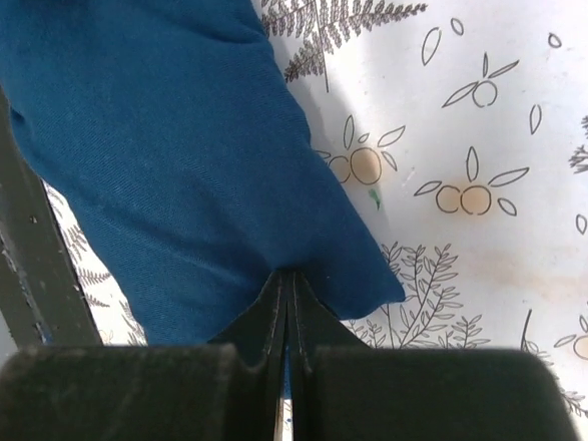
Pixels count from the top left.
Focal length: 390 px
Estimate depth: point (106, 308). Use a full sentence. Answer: Along the camera's viewing axis, point (106, 308) is 24.4 cm out.
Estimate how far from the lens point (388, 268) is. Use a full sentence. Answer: The distance from the camera to point (388, 268) is 14.2 cm.
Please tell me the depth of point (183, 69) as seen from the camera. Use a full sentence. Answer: The estimated depth of point (183, 69) from the camera is 11.9 cm.
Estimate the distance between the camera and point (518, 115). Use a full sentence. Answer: Seen from the camera, point (518, 115) lies at a depth of 11.0 cm.
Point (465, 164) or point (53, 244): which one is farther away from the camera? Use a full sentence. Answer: Between point (53, 244) and point (465, 164), the one that lies farther from the camera is point (53, 244).
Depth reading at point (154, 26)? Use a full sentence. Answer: Measured from the camera, point (154, 26) is 12.0 cm away.
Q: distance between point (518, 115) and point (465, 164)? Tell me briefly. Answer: Straight-line distance, point (518, 115) to point (465, 164): 1.9 cm.
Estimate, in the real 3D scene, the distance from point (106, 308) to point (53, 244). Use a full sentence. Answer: Taking depth into account, point (106, 308) and point (53, 244) are 5.7 cm apart.
